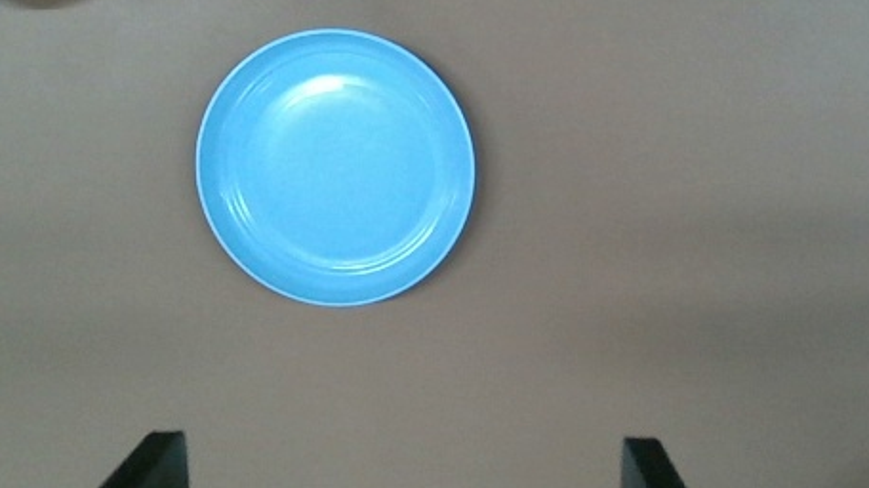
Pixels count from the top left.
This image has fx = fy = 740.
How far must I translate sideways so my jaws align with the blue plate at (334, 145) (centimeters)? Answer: 7.7 cm to the left
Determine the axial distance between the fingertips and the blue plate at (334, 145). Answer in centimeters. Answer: 38.0 cm
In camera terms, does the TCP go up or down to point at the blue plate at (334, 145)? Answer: up
